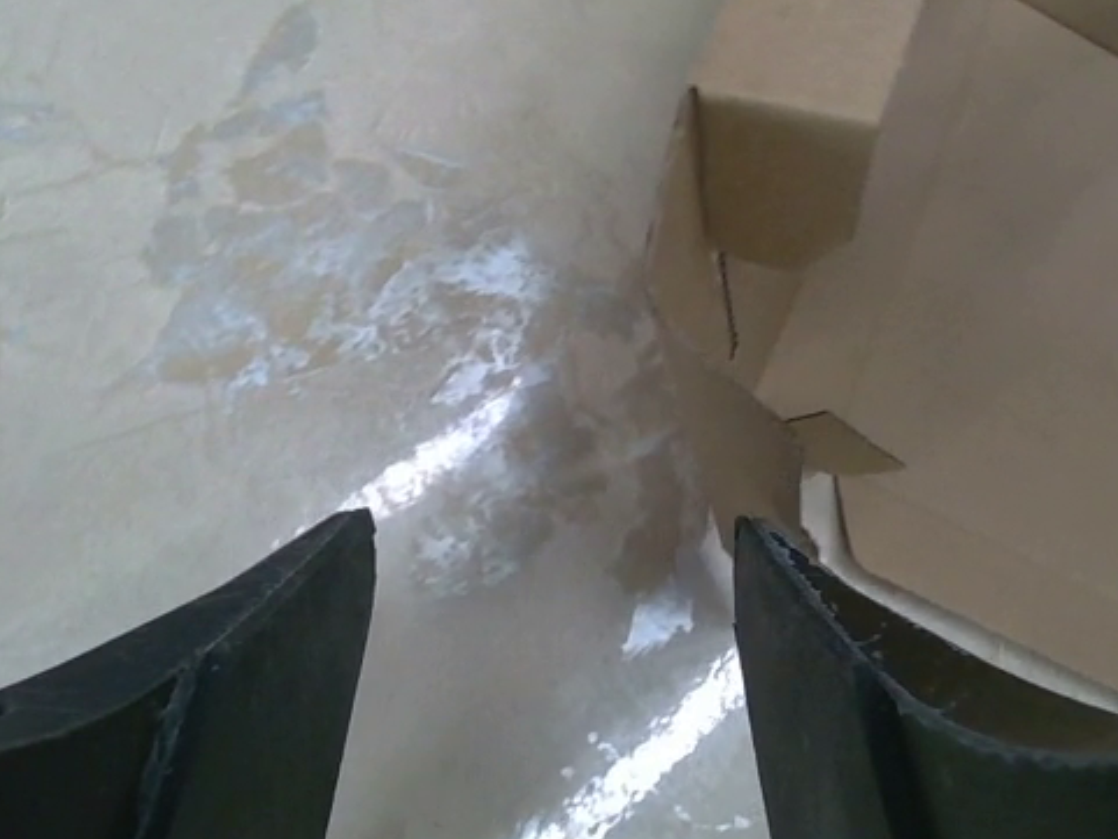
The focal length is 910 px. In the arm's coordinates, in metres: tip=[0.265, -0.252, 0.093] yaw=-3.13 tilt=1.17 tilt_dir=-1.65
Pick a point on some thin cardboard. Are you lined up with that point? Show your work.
Thin cardboard: pixel (1054, 370)
Spot straight below the gripper: (498, 590)
Gap right in the picture ≈ 0.174 m
Gap up in the picture ≈ 0.071 m
Picture right, in the arm's axes = (cos(yaw), sin(yaw)) = (cos(-3.13), sin(-3.13)) = (-1.000, -0.012)
Picture up, in the arm's axes = (-sin(yaw), cos(yaw)) = (0.012, -1.000)
Move = gap right · picture right + gap up · picture up = 0.174 · (-1.000, -0.012) + 0.071 · (0.012, -1.000) = (-0.173, -0.073) m
New position = tip + move = (0.265, -0.252) + (-0.173, -0.073) = (0.092, -0.325) m
Distance to move = √((-0.173)² + (-0.073)²) = 0.188 m
Lined up (within 0.02 m)? 0.188 ≥ 0.02, so no
